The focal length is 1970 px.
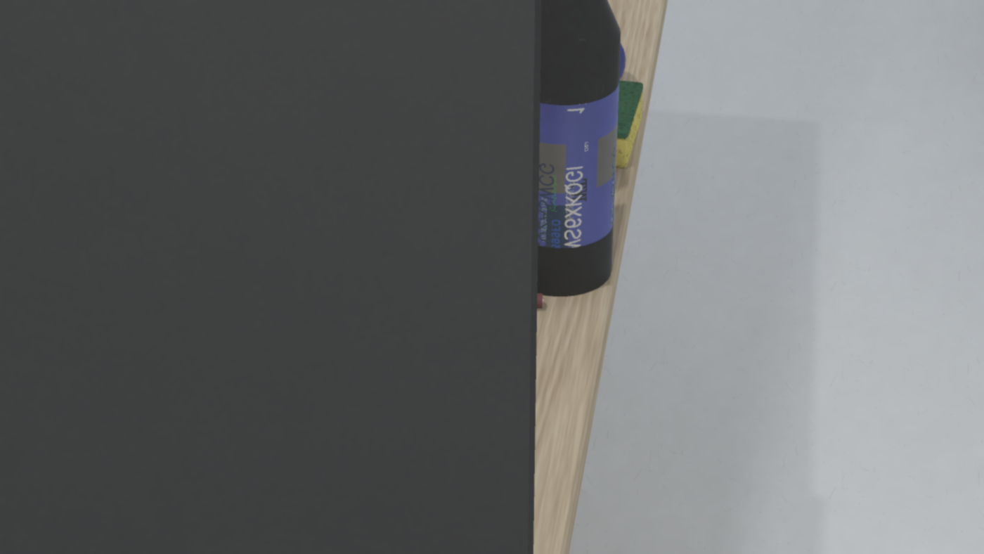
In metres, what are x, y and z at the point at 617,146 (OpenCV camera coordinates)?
(0.097, -0.101, 1.527)

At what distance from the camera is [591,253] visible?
1369mm

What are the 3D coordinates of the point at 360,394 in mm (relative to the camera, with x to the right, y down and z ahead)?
(-53, 48, 797)

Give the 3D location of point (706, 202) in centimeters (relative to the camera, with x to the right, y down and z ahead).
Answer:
(29.4, -10.3, 270.1)

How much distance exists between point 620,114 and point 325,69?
2.759ft

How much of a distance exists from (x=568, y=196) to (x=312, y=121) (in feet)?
2.020

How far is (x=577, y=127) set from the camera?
4.301 feet

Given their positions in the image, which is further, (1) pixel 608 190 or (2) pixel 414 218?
(1) pixel 608 190

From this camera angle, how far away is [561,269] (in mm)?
1369

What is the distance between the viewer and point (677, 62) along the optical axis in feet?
10.074

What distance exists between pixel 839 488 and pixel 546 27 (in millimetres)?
1028

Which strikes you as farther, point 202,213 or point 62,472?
point 62,472

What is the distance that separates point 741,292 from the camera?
8.218 ft

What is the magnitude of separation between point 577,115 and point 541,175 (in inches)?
2.04

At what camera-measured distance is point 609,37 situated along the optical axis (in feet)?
4.246

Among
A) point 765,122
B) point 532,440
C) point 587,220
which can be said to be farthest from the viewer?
point 765,122

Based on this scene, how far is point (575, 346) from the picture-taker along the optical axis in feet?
4.355

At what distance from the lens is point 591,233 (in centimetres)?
136.0

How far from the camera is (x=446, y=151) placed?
2.402 feet

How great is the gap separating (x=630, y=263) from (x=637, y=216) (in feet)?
0.403

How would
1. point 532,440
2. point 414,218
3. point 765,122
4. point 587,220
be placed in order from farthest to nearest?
point 765,122 > point 587,220 > point 532,440 > point 414,218

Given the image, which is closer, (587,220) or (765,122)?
(587,220)
